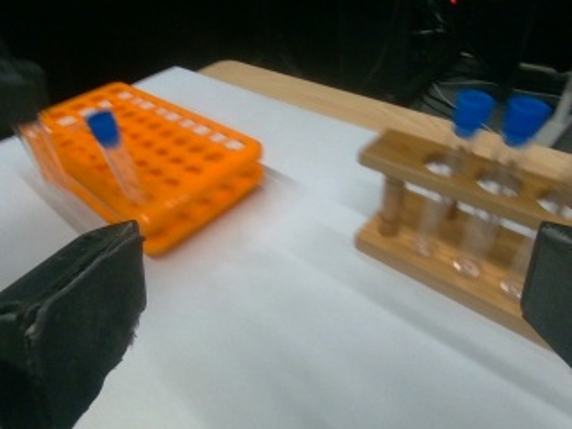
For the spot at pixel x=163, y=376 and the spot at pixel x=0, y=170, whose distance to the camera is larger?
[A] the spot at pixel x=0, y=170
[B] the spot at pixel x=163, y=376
A

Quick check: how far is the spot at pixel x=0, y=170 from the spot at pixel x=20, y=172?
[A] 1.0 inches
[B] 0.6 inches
A

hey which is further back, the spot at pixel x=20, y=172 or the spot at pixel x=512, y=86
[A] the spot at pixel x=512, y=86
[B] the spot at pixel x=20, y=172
A

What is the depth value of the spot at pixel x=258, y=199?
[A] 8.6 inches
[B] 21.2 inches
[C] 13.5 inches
C

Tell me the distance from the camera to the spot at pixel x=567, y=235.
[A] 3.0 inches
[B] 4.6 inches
A

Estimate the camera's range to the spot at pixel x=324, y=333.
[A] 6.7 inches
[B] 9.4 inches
B

